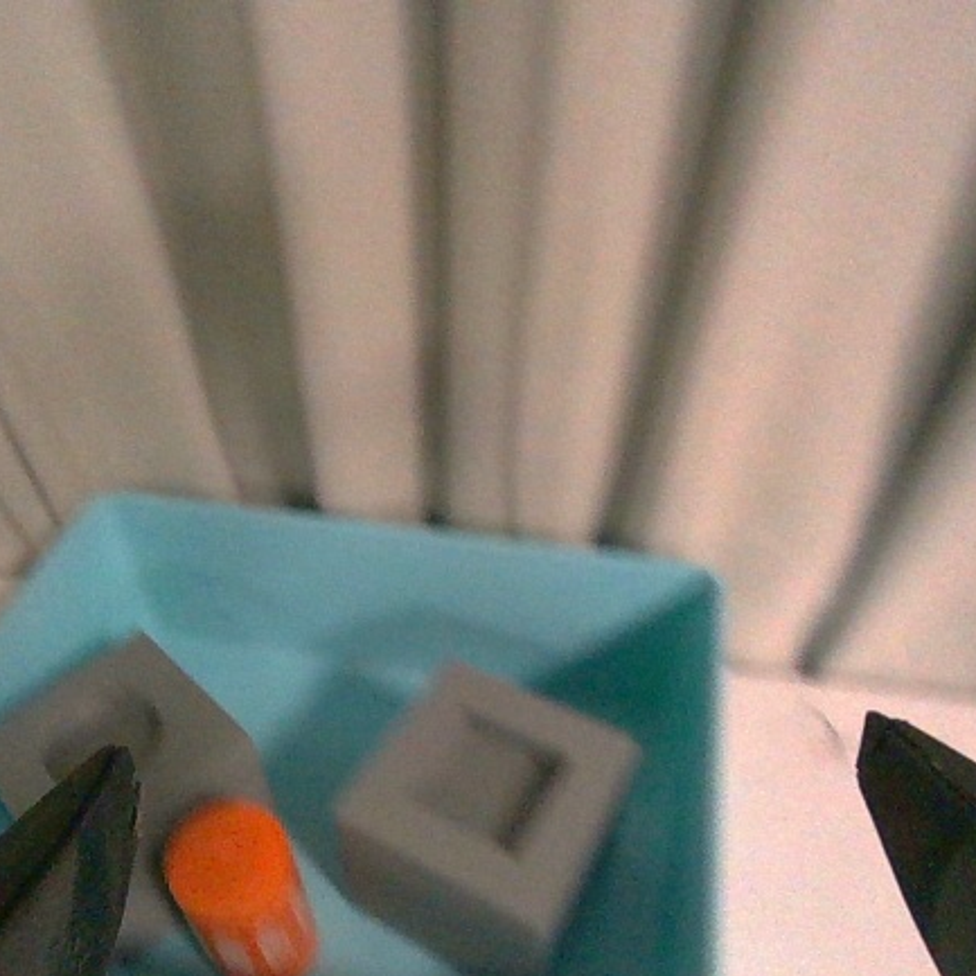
One person says the square-recess cube seen at (x=474, y=821) is left of the orange cylinder seen at (x=231, y=866) in the camera view; another says right. Which word did the mistaken person use: right or left?
(A) right (B) left
B
To set a cup down right next to the blue box seen at (x=314, y=620), which side of the image should it go on, right or left?
(A) right (B) left
B
Counting the orange cylinder seen at (x=231, y=866) and the square-recess cube seen at (x=474, y=821), how many lie further right in the image than the square-recess cube seen at (x=474, y=821): none or one?
(A) none (B) one
A
